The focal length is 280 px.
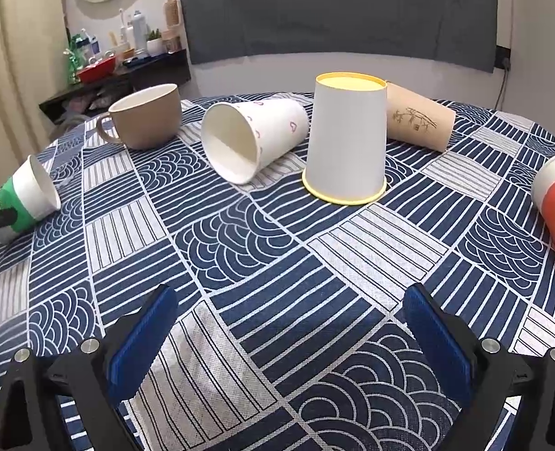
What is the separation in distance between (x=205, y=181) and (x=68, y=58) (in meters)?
1.30

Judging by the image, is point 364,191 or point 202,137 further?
point 202,137

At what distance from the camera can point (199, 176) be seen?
273 millimetres

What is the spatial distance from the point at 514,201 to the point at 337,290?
20.5 cm

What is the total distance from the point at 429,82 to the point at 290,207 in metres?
0.92

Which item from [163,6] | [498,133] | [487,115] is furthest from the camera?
[163,6]

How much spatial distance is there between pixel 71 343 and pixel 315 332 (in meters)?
0.16

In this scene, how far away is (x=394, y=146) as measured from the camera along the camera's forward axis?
0.934ft

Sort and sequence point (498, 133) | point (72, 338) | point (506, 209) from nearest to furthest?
point (72, 338)
point (506, 209)
point (498, 133)

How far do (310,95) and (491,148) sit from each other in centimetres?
30.8

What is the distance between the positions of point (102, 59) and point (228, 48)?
544 mm

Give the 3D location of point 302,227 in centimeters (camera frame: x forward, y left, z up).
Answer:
(20.4, -1.8, -0.2)

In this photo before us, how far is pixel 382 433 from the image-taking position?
96 mm

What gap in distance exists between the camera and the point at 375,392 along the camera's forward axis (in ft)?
0.37

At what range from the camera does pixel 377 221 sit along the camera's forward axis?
202 mm

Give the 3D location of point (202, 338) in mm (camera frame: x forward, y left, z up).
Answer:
(144, 42, -64)

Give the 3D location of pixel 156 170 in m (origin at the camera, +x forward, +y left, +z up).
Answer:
(0.294, 0.138, 0.061)

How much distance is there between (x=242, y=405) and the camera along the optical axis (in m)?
0.12

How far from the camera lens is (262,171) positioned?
265 mm

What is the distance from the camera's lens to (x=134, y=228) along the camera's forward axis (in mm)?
222

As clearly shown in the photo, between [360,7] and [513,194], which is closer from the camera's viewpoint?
[513,194]

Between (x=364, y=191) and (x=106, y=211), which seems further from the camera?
(x=106, y=211)

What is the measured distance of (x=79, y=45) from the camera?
2.730 ft
